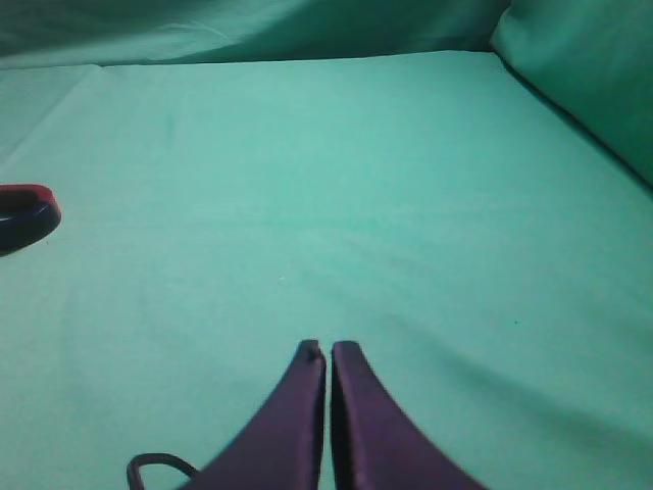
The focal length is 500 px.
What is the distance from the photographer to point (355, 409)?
0.084m

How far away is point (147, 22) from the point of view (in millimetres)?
692

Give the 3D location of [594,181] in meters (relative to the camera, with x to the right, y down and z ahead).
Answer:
(0.228, -0.039, 0.433)

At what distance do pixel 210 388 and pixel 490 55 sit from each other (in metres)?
0.583

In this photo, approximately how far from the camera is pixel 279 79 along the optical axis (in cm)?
63.6

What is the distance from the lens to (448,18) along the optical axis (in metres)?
0.692

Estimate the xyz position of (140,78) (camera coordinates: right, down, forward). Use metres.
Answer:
(-0.243, -0.191, 0.649)

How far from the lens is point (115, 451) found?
244 millimetres

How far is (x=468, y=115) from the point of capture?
536mm

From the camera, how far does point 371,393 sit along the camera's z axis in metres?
0.089

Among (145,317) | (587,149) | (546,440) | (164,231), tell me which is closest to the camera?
(546,440)

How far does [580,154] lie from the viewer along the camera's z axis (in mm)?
468

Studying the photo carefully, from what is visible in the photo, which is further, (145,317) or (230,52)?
(230,52)

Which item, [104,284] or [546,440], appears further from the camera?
[104,284]

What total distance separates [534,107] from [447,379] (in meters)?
0.379

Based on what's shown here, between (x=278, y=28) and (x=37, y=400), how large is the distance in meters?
0.559

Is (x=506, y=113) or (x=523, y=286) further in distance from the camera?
(x=506, y=113)

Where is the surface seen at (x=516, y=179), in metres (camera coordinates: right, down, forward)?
(0.164, -0.041, 0.438)

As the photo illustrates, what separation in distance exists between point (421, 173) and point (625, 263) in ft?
0.571

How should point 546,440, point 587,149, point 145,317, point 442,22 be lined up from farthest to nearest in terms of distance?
1. point 442,22
2. point 587,149
3. point 145,317
4. point 546,440

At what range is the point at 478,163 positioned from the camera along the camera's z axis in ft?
1.506

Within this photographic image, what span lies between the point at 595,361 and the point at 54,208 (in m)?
0.391

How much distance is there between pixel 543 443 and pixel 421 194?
0.222 metres
